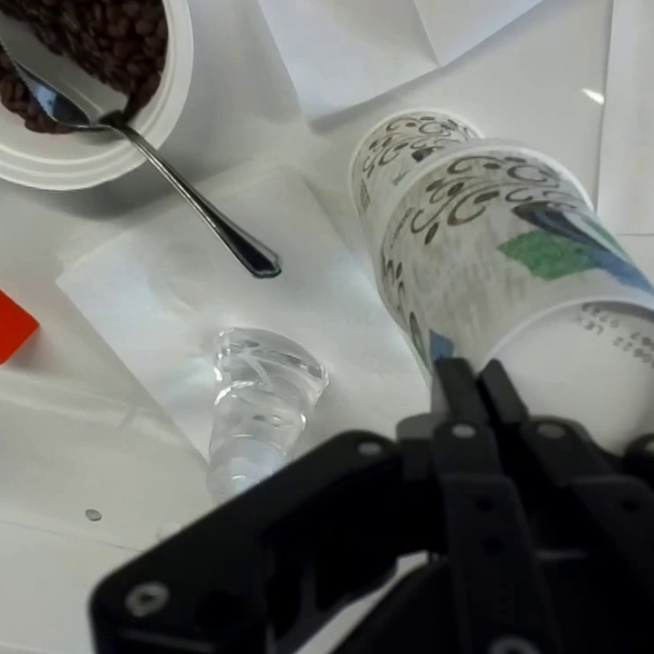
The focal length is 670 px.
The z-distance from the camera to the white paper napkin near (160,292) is 43.9 cm.
